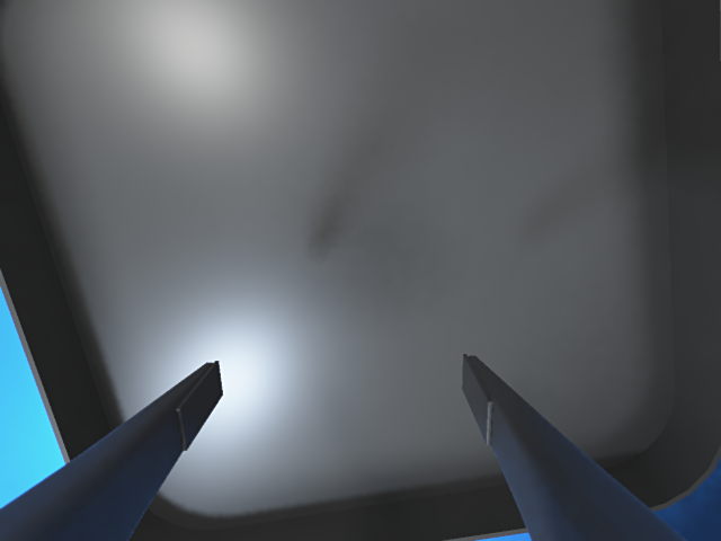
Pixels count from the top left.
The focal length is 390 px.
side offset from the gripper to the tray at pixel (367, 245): 0.3 inches right
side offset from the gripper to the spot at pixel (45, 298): 5.2 inches left
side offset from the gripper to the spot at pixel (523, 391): 3.3 inches right
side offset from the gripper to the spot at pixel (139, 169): 3.6 inches left
